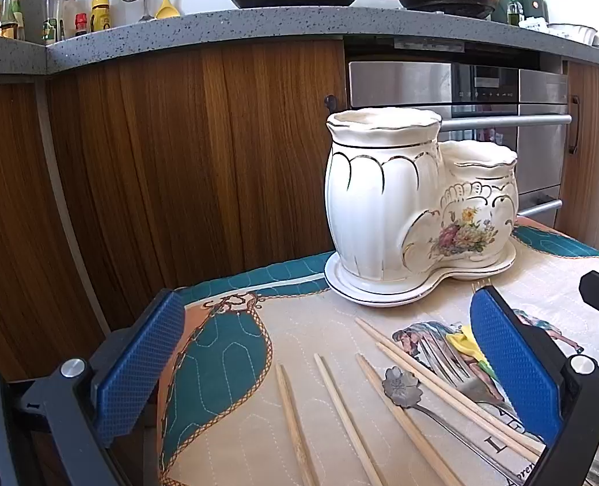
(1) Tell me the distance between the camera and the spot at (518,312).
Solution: 0.252 m
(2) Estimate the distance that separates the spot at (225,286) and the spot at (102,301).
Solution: 0.359 m
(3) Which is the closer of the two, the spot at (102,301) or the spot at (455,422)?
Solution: the spot at (455,422)
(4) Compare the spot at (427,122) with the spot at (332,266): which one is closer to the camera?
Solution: the spot at (427,122)
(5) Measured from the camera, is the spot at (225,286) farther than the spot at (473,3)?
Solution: no
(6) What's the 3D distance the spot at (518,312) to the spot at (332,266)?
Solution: 0.169 m
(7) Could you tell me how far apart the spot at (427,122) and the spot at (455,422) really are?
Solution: 0.193 m
